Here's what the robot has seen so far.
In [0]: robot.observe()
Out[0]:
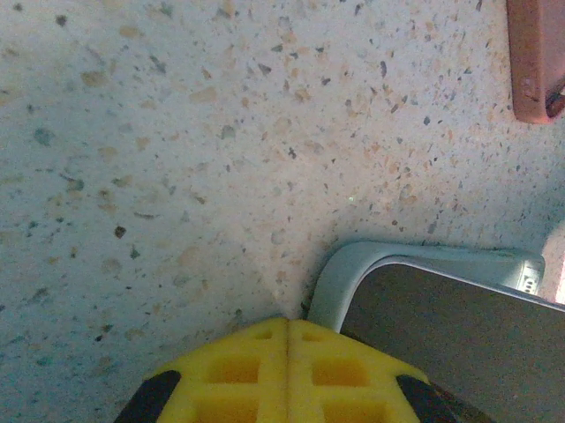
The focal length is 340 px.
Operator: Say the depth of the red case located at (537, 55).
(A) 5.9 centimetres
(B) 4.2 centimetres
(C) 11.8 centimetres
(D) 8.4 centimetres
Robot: C
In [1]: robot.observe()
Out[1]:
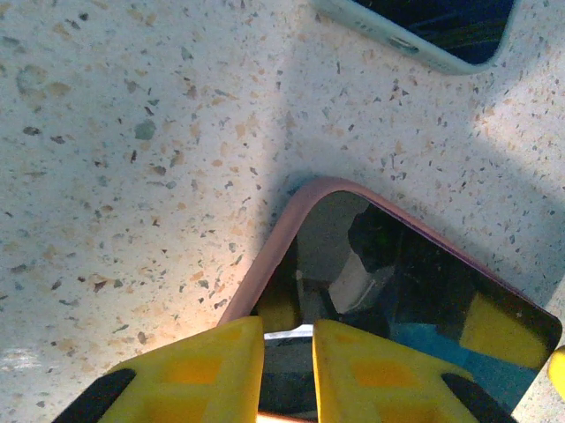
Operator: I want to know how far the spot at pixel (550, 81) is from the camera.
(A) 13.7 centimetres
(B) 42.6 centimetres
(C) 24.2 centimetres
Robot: A
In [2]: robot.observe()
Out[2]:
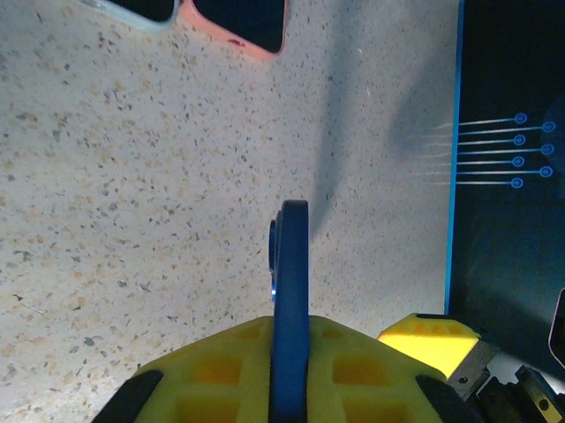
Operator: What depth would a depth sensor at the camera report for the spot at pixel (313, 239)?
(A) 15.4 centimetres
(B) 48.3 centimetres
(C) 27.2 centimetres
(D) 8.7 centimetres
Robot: C
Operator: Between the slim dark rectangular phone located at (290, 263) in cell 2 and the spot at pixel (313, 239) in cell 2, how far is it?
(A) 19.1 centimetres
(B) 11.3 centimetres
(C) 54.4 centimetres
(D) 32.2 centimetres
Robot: A
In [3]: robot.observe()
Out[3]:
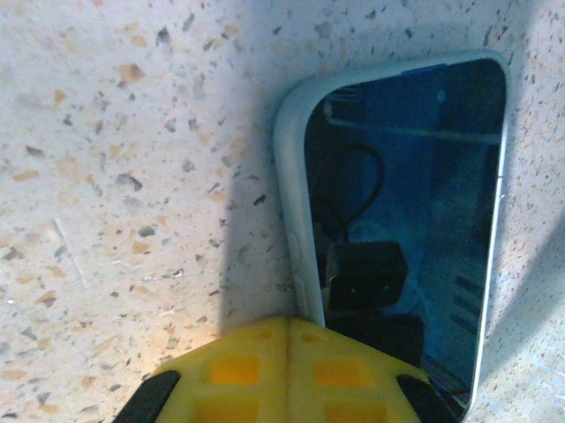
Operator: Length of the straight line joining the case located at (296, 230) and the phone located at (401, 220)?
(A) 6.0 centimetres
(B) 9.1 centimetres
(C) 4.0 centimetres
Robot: C
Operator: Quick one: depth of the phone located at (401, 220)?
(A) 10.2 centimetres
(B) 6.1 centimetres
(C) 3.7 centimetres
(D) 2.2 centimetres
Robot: A
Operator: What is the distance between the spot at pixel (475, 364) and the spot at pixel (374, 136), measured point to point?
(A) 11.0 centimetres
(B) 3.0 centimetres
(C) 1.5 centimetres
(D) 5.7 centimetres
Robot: A
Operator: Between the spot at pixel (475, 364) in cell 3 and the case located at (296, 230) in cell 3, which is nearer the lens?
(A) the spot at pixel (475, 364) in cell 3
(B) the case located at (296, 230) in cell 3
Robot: B
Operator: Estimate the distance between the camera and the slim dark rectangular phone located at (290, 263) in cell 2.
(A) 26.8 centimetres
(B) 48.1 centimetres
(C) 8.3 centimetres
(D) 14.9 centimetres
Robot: C
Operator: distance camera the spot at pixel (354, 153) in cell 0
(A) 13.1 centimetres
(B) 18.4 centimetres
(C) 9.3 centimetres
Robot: C
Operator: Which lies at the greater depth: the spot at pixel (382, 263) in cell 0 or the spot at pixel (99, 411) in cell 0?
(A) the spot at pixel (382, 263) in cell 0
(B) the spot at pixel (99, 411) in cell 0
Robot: A
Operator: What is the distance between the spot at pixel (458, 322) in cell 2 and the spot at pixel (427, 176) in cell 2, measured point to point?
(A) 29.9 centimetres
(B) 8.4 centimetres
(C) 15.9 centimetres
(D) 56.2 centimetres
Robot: A
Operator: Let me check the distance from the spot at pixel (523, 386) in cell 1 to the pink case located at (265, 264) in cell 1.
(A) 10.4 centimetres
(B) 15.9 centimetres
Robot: B
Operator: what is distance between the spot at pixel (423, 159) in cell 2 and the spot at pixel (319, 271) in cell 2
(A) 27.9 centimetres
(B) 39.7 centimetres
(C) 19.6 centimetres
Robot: A
